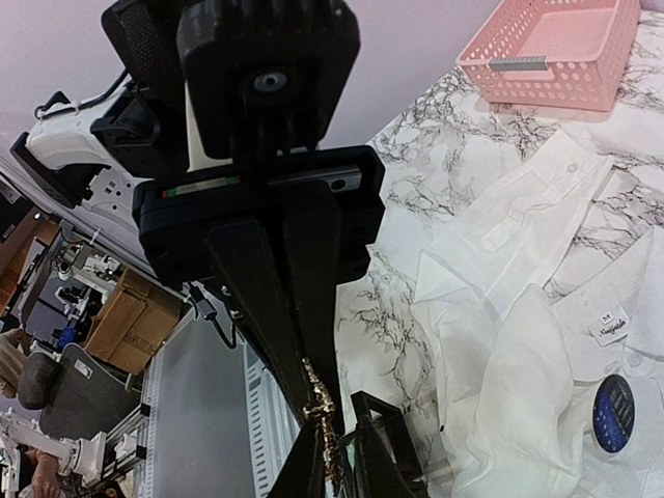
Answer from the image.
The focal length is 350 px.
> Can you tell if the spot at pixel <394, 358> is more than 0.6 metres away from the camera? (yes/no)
no
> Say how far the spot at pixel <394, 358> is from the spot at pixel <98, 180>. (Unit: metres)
approximately 0.403 metres
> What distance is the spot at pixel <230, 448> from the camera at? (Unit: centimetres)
approximately 45.2 centimetres
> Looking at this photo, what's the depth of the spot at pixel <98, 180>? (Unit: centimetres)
approximately 36.4 centimetres
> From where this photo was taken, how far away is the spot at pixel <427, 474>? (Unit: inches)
approximately 9.9 inches
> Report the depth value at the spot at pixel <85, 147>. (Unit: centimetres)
approximately 23.6 centimetres
